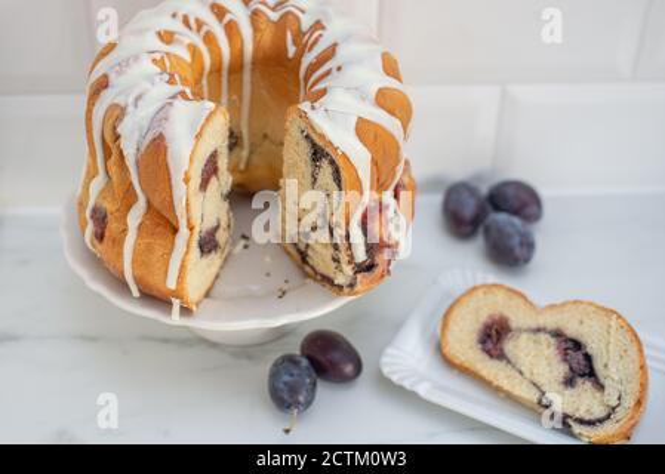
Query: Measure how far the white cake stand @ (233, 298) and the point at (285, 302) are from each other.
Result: ~1.7 inches
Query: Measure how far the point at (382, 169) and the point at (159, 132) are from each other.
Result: ~6.8 inches
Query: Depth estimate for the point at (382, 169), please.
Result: ~40.3 inches
